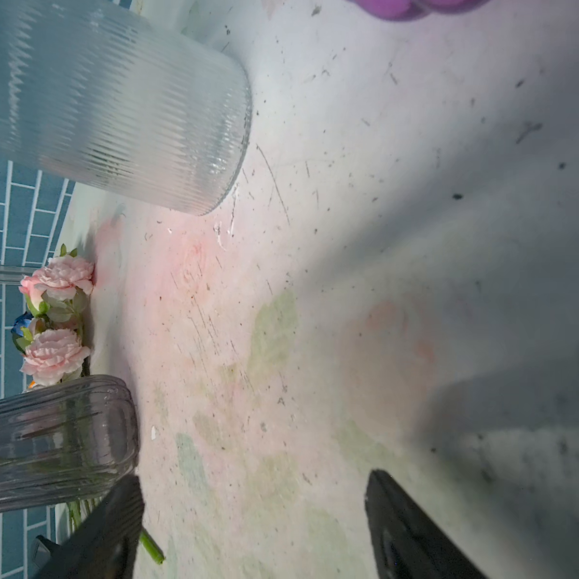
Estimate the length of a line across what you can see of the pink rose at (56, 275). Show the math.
Actual size ≈ 5.4 cm
Edge pixels: (52, 258), (62, 300)
Size in the image = sqrt((62 - 52)^2 + (300 - 258)^2) = 43 px
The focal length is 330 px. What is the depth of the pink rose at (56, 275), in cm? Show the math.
Depth = focal length * actual size / size in the image = 330 * 5.4 / 43 = 41.4 cm
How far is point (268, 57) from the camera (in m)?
0.169
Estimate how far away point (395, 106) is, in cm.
11.5
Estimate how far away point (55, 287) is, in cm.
41.6
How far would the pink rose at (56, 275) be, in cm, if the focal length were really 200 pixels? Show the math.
Depth = focal length * actual size / size in the image = 200 * 5.4 / 43 = 25.1 cm
